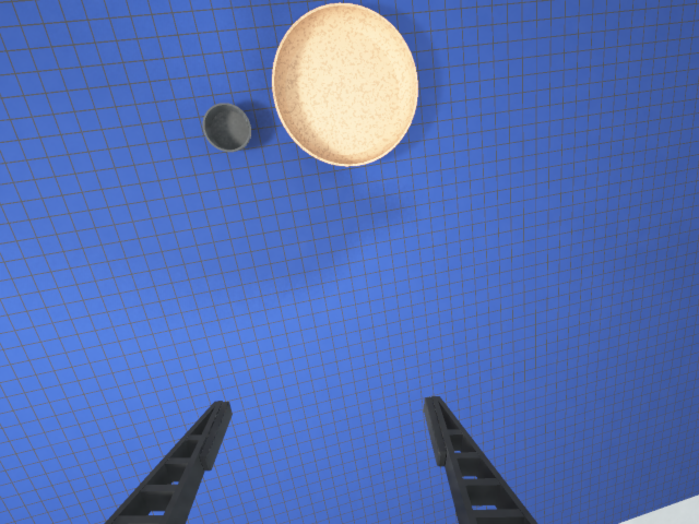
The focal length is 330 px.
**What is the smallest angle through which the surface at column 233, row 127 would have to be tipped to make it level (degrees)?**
0 deg.

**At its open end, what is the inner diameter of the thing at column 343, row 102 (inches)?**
4 inches.

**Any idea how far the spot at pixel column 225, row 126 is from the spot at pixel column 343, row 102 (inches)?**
4 inches.

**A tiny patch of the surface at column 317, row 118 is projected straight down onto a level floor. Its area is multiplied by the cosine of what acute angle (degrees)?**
0 deg.

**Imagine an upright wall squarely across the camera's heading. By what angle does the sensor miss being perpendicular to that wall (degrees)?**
18 deg.

